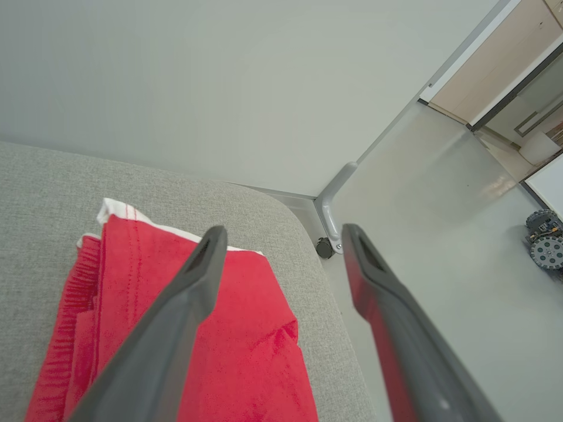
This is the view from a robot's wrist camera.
Q: What depth would a depth sensor at the camera report for pixel x=82, y=206? Measure in cm. A rough figure will do.
A: Around 22cm
Q: What depth would a depth sensor at the camera report for pixel x=16, y=336? Measure in cm. A rough figure will do.
A: Around 15cm
Q: What depth would a depth sensor at the camera report for pixel x=507, y=110? Measure in cm. A rough figure will do.
A: Around 294cm
Q: What depth would a depth sensor at the camera report for pixel x=497, y=138? Measure in cm. A rough figure will do.
A: Around 316cm
Q: What depth would a depth sensor at the camera report for pixel x=523, y=357? Measure in cm. A rough figure will do.
A: Around 119cm
